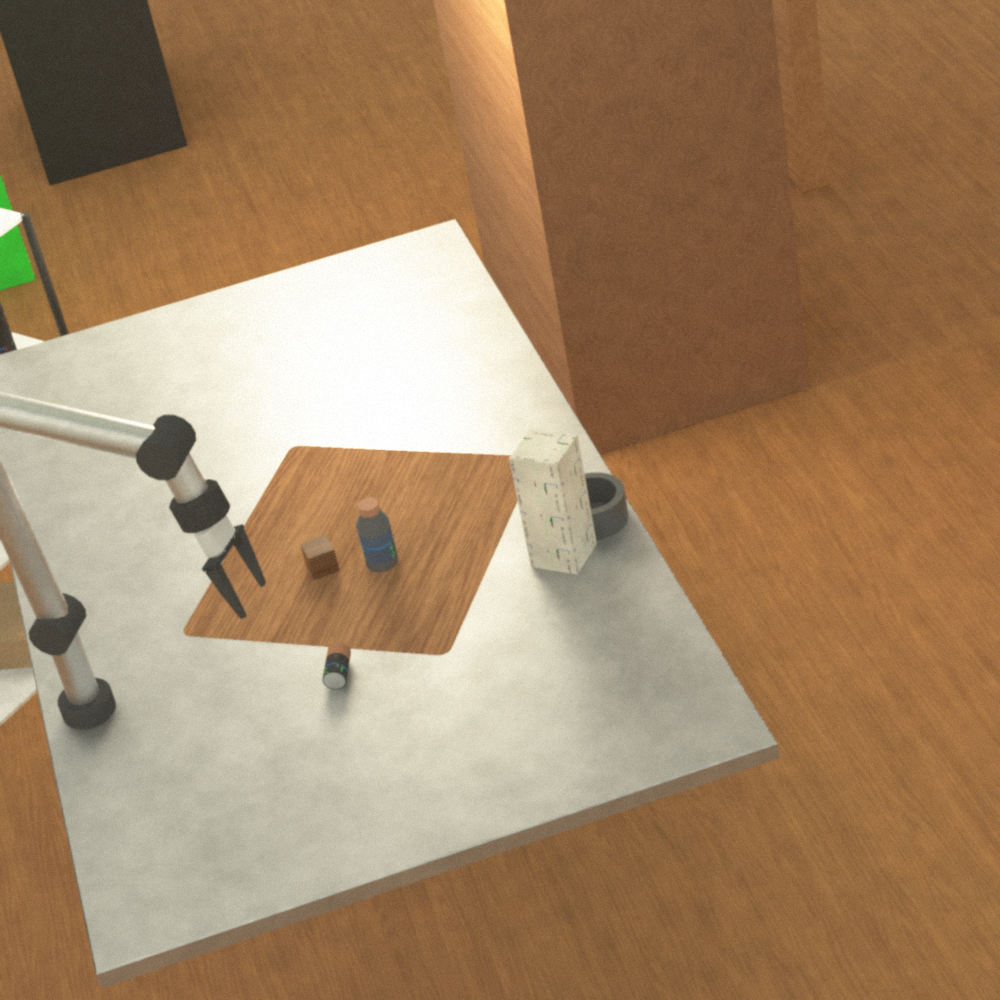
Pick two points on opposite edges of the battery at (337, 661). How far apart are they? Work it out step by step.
Real size ≈ 6.4 cm
Opposite edges: (333, 688), (340, 643)
Size in pixels = √((340 - 333)² + (688 - 643)²) = 46 px
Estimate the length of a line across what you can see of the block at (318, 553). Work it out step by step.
Real size ≈ 5.5 cm
Opposite edges: (313, 539), (326, 575)
Size in pixels = √((326 - 313)² + (575 - 539)²) = 38 px
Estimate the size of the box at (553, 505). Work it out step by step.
Real size ≈ 21.1 cm
Opposite edges: (540, 430), (565, 572)
Size in pixels = √((565 - 540)² + (572 - 430)²) = 144 px
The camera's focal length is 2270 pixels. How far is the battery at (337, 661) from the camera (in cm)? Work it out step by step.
Distance = focal length × real size / size in pixels = 2270 × 6.4 / 46 = 315.8 cm
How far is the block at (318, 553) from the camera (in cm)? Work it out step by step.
Distance = focal length × real size / size in pixels = 2270 × 5.5 / 38 = 328.6 cm
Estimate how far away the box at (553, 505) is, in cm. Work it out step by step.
Distance = focal length × real size / size in pixels = 2270 × 21.1 / 144 = 332.6 cm
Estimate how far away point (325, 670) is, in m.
3.095
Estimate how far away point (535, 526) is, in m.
3.192
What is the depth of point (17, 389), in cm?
385.5
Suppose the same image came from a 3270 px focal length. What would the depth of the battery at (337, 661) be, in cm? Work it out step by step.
Distance = focal length × real size / size in pixels = 3270 × 6.4 / 46 = 455.0 cm
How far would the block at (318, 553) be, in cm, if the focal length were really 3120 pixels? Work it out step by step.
Distance = focal length × real size / size in pixels = 3120 × 5.5 / 38 = 451.6 cm
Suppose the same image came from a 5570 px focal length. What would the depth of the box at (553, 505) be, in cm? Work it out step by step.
Distance = focal length × real size / size in pixels = 5570 × 21.1 / 144 = 816.2 cm
